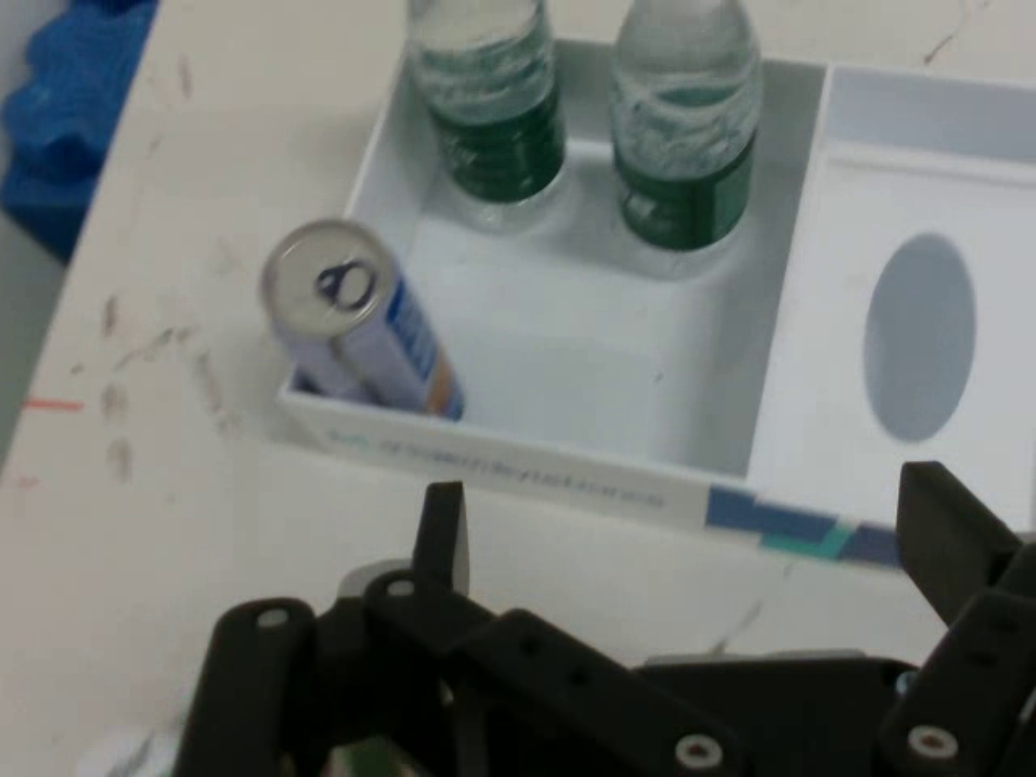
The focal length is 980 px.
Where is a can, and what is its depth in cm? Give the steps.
Position in the image: (356, 334)
Edges: (295, 367), (417, 304)
Size in the image = sqrt((417 - 295)^2 + (367 - 304)^2) = 137 px
True size: about 5.3 cm
Depth = focal length * true size / size in the image = 980 * 5.3 / 137 = 37.9 cm
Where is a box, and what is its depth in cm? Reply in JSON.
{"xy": [738, 407], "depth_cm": 45.5}
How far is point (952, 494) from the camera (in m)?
0.17
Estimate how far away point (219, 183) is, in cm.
55.1
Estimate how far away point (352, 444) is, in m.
0.45
